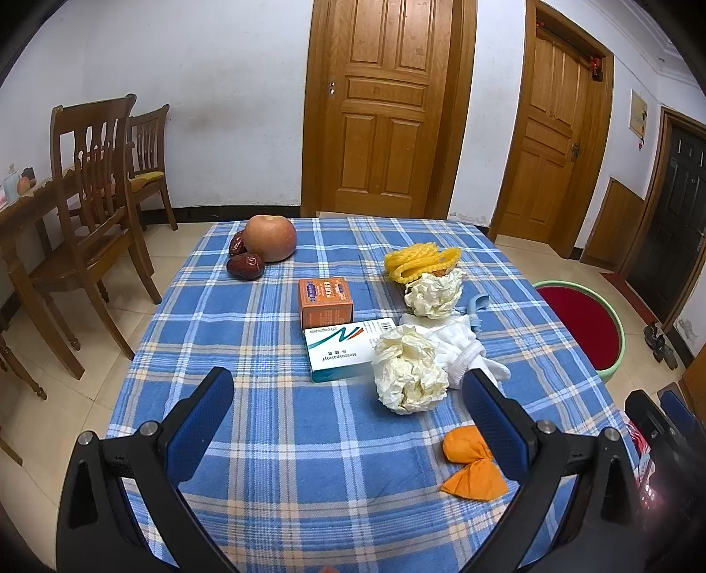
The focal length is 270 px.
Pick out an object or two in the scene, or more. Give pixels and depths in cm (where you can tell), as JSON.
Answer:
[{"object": "apple", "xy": [270, 237], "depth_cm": 34.3}, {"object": "orange carton", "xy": [325, 299], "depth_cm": 24.9}, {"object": "table", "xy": [273, 444], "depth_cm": 17.8}, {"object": "yellow foam net", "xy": [418, 260]}, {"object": "orange wrapper", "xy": [471, 466], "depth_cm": 15.8}, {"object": "bunched white cloth", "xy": [458, 347], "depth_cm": 22.7}]

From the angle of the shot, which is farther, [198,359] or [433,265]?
[433,265]

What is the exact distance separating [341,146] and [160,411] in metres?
1.862

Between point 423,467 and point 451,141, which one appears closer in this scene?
point 423,467

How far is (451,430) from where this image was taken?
184 millimetres

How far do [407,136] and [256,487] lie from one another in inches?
76.57

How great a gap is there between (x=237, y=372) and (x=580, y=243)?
2.768m

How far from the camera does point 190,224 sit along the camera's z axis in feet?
5.741

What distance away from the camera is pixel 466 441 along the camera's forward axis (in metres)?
0.170

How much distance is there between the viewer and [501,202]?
1637 millimetres

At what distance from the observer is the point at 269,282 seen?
339 mm

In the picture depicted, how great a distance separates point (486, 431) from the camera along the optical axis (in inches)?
3.18

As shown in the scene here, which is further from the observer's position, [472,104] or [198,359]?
[472,104]

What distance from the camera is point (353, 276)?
1.184ft

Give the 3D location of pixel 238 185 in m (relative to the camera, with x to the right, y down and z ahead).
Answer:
(-0.746, -0.709, 1.611)

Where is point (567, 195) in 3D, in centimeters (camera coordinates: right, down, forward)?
(193.4, -85.7, 172.5)

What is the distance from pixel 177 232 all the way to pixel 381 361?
1.981 meters

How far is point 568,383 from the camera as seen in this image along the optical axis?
0.226m
